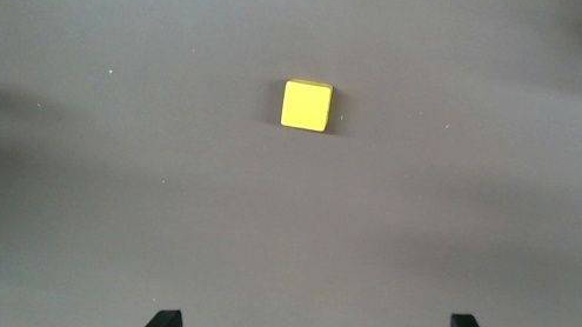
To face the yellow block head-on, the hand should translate 1.3 inches to the left and 3.4 inches up.
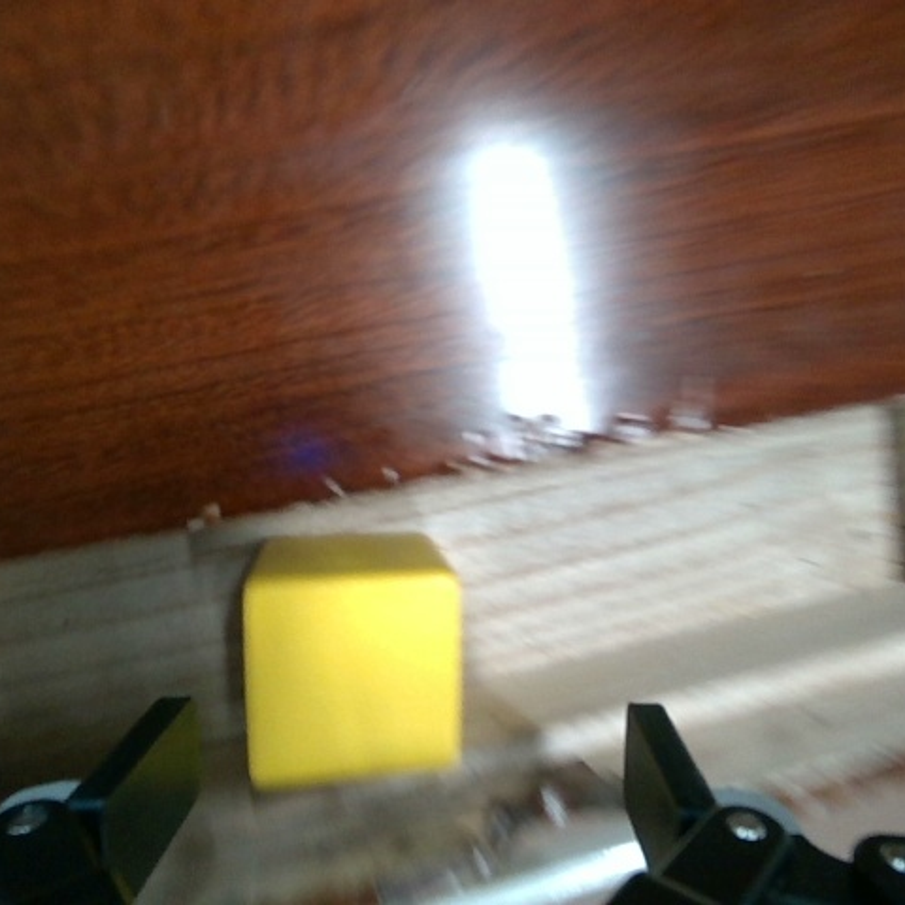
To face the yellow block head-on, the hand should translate 0.6 inches to the left and 0.9 inches up.
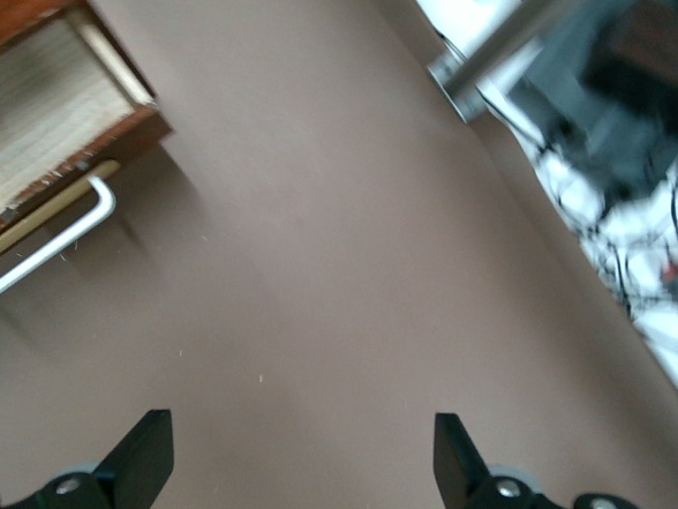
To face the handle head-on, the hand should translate 7.7 inches to the left and 3.1 inches up.
